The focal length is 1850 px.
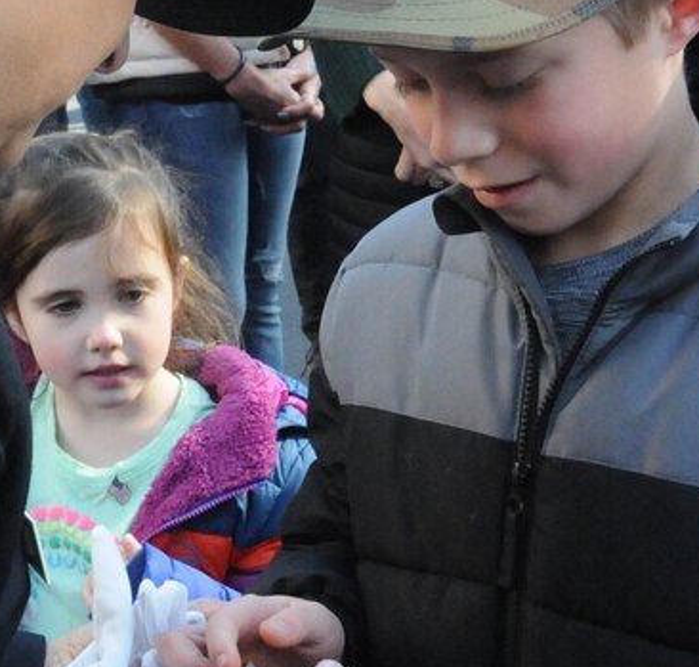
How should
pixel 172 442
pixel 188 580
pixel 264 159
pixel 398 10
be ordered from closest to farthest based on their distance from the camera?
pixel 398 10
pixel 188 580
pixel 172 442
pixel 264 159

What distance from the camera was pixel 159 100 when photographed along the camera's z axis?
391 cm

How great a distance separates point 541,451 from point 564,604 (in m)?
0.14

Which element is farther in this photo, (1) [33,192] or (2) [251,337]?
(2) [251,337]

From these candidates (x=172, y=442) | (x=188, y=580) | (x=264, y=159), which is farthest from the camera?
(x=264, y=159)

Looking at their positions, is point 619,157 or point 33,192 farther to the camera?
point 33,192

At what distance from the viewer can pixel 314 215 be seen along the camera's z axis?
4.52 m

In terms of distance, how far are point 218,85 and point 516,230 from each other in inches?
85.3

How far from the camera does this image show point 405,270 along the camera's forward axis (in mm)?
1981

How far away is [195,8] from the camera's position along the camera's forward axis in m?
1.60

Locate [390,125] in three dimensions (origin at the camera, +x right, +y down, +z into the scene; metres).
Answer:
(0.07, -0.35, 3.13)

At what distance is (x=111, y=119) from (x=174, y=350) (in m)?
1.00

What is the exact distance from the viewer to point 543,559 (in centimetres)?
178

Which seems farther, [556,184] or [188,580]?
[188,580]

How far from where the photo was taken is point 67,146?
10.4 feet

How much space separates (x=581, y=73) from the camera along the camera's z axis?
1.76m

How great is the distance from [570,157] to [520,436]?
0.27 m

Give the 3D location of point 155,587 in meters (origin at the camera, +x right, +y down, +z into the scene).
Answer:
(-0.21, 0.27, 2.01)

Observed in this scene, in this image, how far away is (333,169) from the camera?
11.5ft

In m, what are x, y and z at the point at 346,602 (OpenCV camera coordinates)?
(0.00, 0.28, 1.98)

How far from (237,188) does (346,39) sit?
7.68 ft

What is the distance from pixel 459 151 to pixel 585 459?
0.31m

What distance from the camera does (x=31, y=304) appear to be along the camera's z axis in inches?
117
